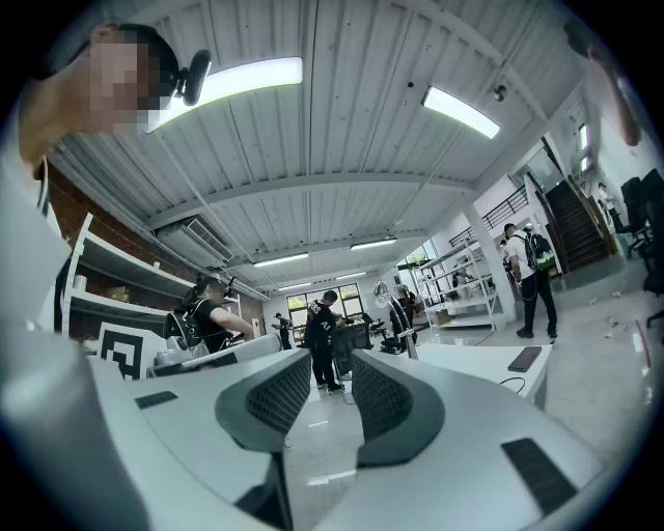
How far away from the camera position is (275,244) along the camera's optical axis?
131.32 inches

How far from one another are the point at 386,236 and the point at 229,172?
11.998ft

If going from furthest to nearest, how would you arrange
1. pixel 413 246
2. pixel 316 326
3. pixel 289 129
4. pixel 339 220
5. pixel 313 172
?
pixel 413 246 > pixel 339 220 > pixel 316 326 > pixel 313 172 > pixel 289 129

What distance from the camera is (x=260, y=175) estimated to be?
1.703 metres

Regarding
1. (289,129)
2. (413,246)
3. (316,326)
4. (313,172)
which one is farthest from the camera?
(413,246)

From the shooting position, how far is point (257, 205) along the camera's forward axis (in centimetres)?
216.3

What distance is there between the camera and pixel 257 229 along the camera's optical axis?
106.29 inches

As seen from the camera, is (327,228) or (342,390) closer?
(342,390)

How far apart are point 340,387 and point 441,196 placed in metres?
4.128

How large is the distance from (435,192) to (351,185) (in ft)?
6.552

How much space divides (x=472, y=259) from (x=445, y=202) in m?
1.480

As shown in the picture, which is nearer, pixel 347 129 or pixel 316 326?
pixel 347 129

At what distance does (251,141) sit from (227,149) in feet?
0.913

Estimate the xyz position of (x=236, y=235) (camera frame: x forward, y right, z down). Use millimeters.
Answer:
(2684, -1758, -689)

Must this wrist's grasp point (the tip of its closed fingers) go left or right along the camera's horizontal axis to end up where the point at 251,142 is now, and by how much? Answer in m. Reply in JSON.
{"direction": "left", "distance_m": 0.802}

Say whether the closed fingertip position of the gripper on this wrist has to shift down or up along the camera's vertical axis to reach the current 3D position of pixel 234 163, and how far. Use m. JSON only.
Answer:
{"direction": "up", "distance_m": 1.302}

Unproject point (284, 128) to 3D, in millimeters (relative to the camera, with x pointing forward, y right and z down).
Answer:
(1222, -445, -1454)

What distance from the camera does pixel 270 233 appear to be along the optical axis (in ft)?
9.602

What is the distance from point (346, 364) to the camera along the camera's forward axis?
1804mm

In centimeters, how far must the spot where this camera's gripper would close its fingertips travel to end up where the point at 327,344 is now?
233.5

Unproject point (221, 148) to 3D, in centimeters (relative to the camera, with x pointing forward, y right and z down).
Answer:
(120.6, -113.2, -130.3)

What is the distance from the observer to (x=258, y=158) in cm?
147.1

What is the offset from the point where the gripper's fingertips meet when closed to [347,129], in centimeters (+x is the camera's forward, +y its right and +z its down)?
(125.3, 20.4, -161.7)

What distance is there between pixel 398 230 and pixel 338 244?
172.9 centimetres

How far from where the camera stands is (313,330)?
2.251 m

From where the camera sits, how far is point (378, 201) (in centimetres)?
267.9

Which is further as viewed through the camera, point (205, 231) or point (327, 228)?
point (327, 228)
